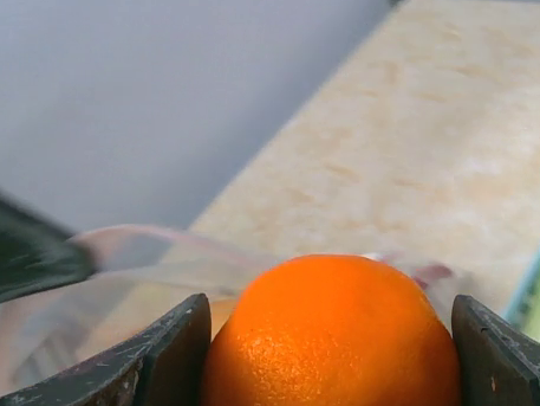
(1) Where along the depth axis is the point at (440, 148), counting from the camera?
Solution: 55.2 cm.
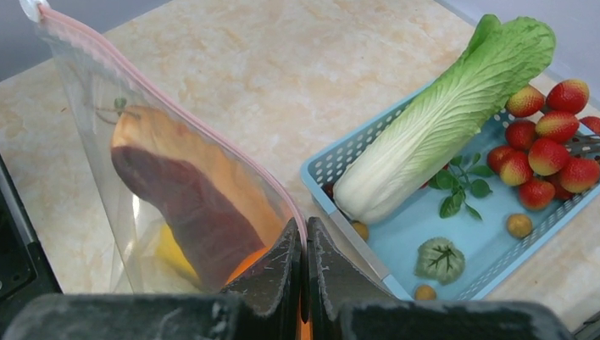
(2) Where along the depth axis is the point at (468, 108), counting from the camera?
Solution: 38.0 cm.
